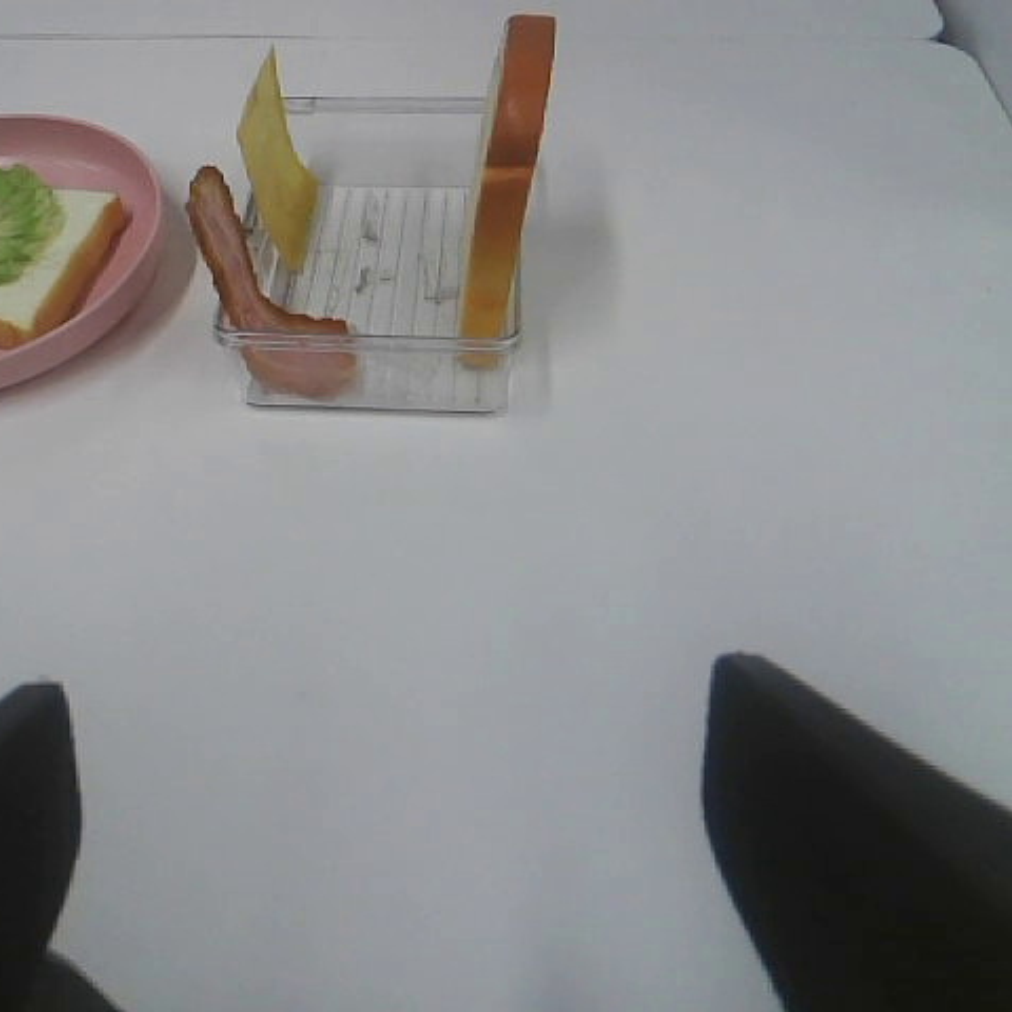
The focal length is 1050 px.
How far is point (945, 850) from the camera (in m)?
0.078
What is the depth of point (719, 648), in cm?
39.3
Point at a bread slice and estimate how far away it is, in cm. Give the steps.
Location: (521, 83)
Endpoints: (478, 171), (532, 181)
Size in pixels = √((532 - 478)² + (181 - 171)²) = 55 px
Real size ≈ 2.2 cm
Distance from the camera = focal length · real size / size in pixels = 1050 · 2.2 / 55 = 42.0 cm
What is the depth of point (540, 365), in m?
0.496
